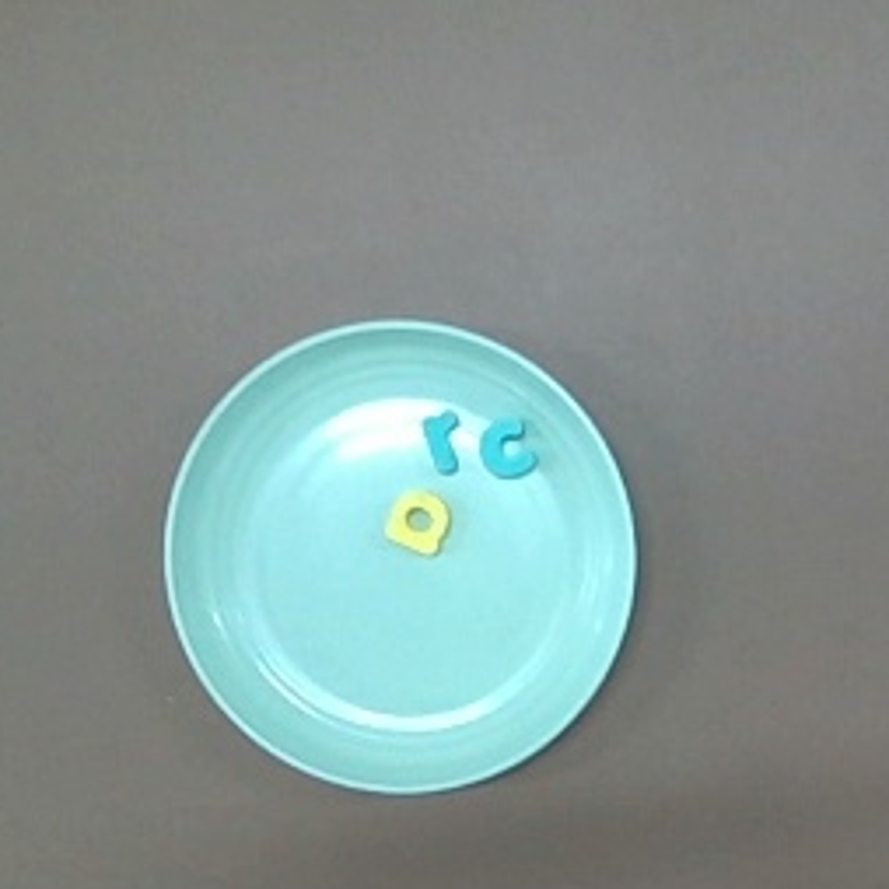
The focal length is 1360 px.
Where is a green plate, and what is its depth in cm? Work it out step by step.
Pixel: (397, 670)
Endpoints: (166, 558), (635, 558)
Span in pixels = 635 - 166 = 469 px
Real span ≈ 19.9 cm
Distance from the camera = focal length × real span / span in pixels = 1360 × 19.9 / 469 = 57.7 cm
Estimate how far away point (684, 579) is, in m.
0.590
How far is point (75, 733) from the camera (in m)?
0.601
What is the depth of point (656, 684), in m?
0.594
